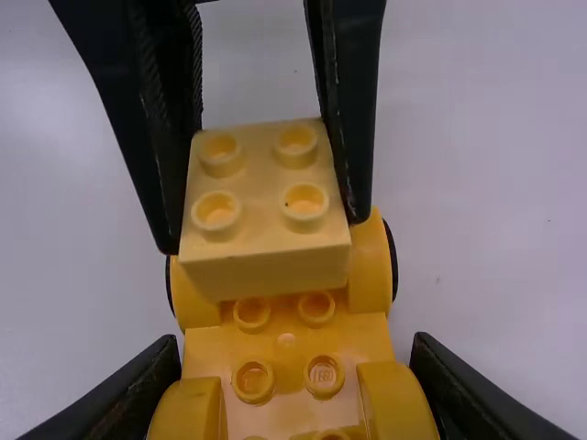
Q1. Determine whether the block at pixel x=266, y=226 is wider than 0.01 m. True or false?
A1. true

